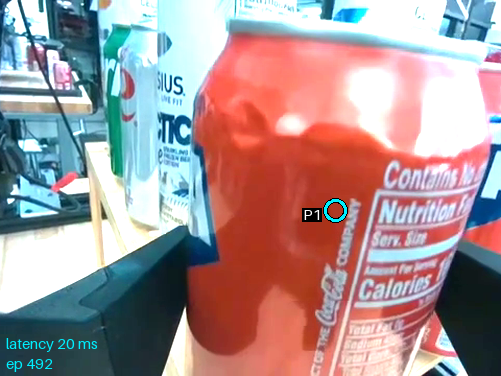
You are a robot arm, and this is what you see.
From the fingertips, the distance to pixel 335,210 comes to 54 millimeters.
